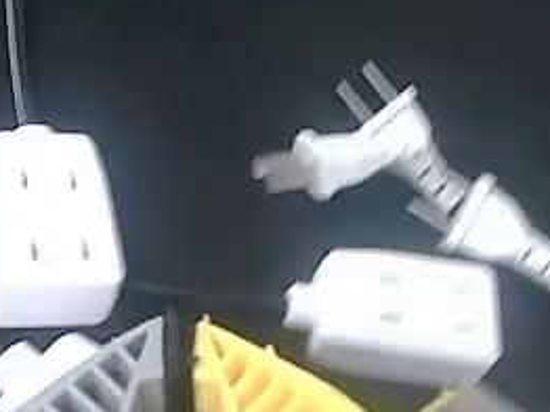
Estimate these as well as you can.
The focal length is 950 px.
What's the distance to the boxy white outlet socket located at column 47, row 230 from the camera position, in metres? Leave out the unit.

0.226

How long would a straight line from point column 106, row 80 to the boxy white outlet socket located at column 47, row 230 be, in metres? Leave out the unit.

0.071

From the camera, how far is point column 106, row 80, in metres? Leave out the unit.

0.282

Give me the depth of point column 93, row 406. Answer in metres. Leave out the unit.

0.110

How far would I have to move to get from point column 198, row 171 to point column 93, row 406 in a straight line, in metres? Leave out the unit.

0.168

